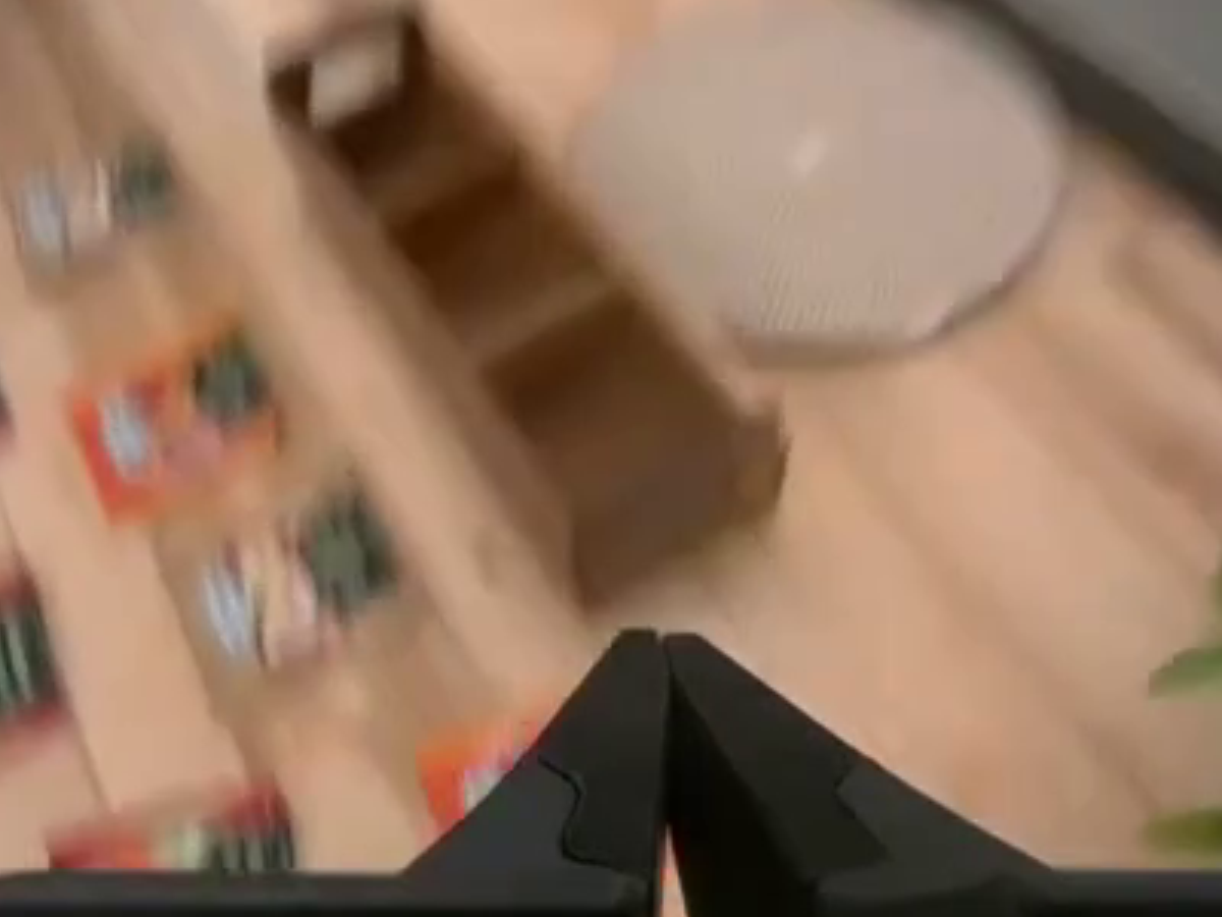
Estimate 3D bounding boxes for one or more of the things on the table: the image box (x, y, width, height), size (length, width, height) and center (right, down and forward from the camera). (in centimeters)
wooden box: [269, 0, 516, 599], [25.2, 8.1, 6.3], [-4.4, -6.6, 36.3] cm

